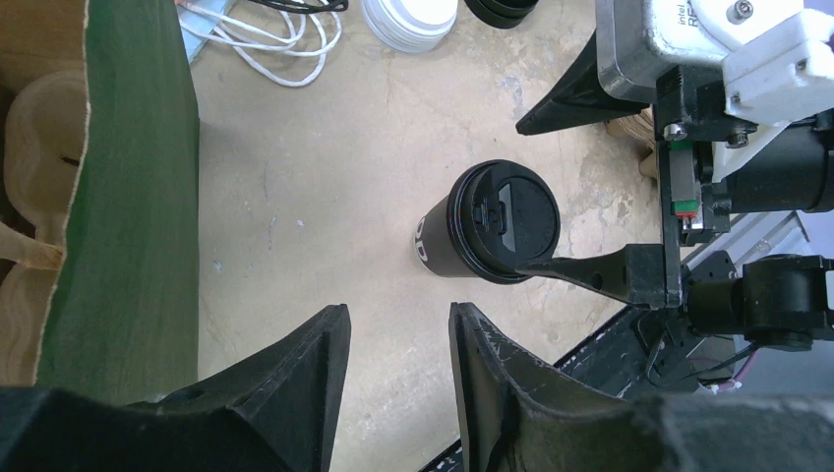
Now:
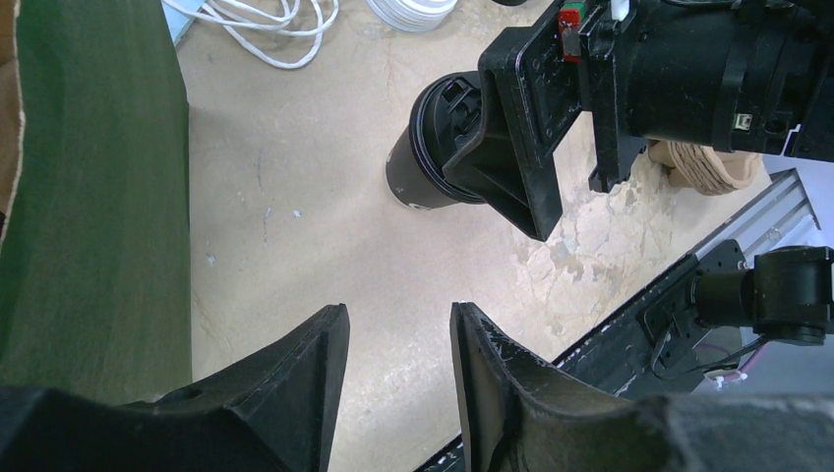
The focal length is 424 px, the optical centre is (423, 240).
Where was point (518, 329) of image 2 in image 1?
[515, 337]
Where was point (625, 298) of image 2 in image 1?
[618, 307]
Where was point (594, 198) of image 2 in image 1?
[587, 210]
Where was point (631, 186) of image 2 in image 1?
[623, 199]
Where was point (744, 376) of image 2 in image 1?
[739, 384]
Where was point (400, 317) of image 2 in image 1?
[400, 323]
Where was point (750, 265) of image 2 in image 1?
[740, 275]
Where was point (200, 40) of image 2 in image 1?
[211, 61]
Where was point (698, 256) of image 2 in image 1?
[690, 266]
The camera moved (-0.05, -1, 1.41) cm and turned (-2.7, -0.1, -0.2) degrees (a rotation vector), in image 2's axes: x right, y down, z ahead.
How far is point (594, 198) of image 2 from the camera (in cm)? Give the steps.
Same point in image 1: (587, 210)
Lens distortion: small
With the camera's turn undone = (587, 210) rotated by (2.7, 0.1, 0.2) degrees = (589, 190)
Shift in y = 190 - 198 = -8 px, too small to triangulate
Depth ≈ 46.5 cm
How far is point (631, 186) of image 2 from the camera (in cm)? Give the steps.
Same point in image 1: (623, 199)
Lens distortion: small
With the camera's turn undone = (623, 199) rotated by (2.7, 0.1, 0.2) degrees = (625, 179)
Shift in y = 179 - 186 = -7 px, too small to triangulate
Depth ≈ 49.1 cm
